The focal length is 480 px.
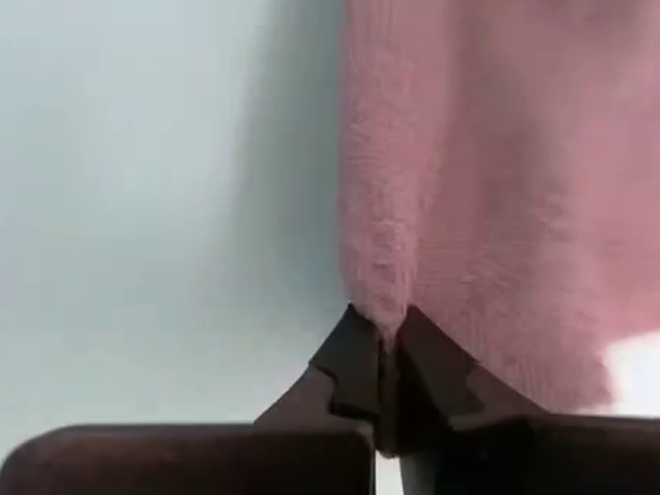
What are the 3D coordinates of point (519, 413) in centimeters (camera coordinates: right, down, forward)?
(2.4, 2.1, 6.1)

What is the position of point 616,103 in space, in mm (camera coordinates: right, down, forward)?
(88, -44, 146)

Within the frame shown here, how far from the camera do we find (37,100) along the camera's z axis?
109 mm

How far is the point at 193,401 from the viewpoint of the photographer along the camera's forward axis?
0.135m

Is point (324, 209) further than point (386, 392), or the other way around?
point (324, 209)

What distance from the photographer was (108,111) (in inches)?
4.53

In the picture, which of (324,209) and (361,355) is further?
(324,209)

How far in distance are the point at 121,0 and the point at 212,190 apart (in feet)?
0.164

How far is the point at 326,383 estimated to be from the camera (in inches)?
2.68

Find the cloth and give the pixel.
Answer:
(386, 258)

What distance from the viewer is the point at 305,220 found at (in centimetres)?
14.0

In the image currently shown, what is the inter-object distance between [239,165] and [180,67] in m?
0.029

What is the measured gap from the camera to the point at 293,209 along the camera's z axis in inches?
5.43

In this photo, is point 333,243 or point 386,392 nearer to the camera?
point 386,392

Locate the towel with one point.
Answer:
[377, 290]

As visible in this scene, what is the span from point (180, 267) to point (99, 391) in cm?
3.9

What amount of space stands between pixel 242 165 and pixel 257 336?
49mm

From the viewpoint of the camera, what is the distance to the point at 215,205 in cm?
12.9

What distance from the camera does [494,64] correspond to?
0.446 feet
